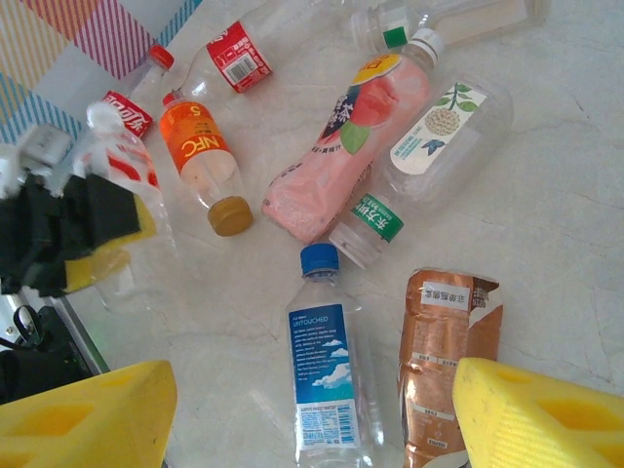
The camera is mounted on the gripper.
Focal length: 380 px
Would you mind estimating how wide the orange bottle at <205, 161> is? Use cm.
5.6 cm
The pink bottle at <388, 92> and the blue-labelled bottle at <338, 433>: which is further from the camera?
the pink bottle
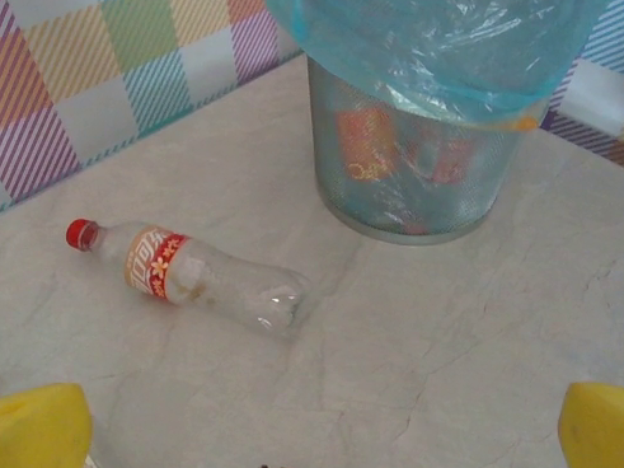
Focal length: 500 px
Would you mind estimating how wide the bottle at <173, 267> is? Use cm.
6.1 cm
